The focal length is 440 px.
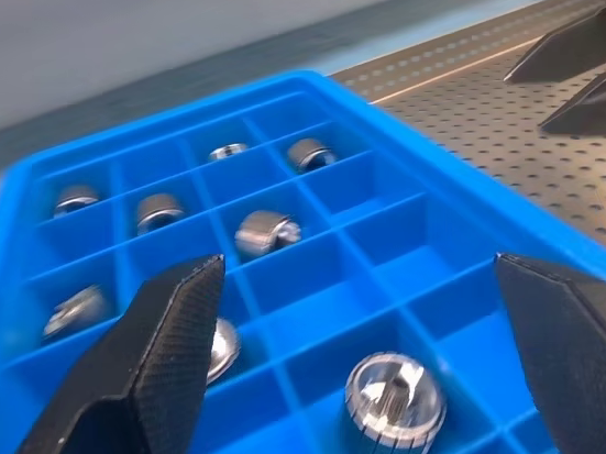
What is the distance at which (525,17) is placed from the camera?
0.457 meters

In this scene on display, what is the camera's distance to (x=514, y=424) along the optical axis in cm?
12.5

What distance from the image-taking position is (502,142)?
32.1 cm

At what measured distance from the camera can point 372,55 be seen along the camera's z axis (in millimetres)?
522

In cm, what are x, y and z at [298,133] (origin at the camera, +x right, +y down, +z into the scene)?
(-0.3, -6.4, 29.8)

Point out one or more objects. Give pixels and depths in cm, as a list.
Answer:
- roller (393, 403): 15.0 cm

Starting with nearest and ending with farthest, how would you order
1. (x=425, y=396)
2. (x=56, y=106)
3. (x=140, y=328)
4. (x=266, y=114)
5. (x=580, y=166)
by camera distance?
(x=140, y=328) < (x=425, y=396) < (x=580, y=166) < (x=266, y=114) < (x=56, y=106)

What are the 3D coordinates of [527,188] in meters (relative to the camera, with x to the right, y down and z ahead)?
(0.143, -0.025, 0.271)

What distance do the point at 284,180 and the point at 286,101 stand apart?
9.7 cm

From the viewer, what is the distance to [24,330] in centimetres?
19.9

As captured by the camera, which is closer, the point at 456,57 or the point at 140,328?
the point at 140,328

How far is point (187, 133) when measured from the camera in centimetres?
32.9

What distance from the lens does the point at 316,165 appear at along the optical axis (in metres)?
0.289

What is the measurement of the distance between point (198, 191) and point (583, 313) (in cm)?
24.5

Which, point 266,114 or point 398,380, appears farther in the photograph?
point 266,114

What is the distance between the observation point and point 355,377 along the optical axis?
0.159m

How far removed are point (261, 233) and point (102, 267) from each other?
87 mm

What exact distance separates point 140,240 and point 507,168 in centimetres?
24.0
